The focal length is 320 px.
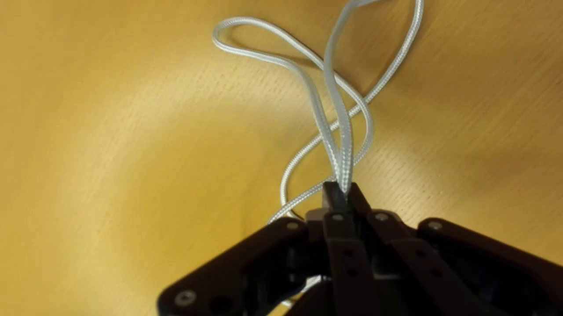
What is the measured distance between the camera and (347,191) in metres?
0.158

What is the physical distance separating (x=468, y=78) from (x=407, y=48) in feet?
0.185

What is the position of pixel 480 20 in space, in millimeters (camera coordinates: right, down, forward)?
(156, -111, 256)

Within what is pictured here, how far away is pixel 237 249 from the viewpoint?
107mm

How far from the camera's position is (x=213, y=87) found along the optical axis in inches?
12.58

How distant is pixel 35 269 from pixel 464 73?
56.3 cm

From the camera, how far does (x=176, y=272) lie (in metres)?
0.385

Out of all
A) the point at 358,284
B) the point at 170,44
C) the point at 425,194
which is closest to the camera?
the point at 358,284

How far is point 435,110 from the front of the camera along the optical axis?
0.915 feet

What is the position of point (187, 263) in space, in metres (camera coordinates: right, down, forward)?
(-0.112, 0.122, 0.378)

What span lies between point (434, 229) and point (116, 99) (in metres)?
0.341

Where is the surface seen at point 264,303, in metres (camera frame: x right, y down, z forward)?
(-0.006, 0.049, 0.109)

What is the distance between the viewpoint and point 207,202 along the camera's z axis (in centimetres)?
35.3

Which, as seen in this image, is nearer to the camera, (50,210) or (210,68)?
(210,68)

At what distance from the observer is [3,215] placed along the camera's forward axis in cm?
43.0

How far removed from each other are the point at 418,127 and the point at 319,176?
0.100m

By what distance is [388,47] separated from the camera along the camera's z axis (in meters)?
0.276

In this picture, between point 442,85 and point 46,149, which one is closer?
point 442,85

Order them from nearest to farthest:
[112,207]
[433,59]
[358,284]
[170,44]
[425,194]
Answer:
[358,284]
[433,59]
[425,194]
[170,44]
[112,207]

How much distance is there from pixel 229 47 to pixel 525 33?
0.245 metres

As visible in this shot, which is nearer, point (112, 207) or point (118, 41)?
point (118, 41)

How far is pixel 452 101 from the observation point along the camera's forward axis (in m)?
0.274

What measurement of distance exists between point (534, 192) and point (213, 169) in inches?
11.65
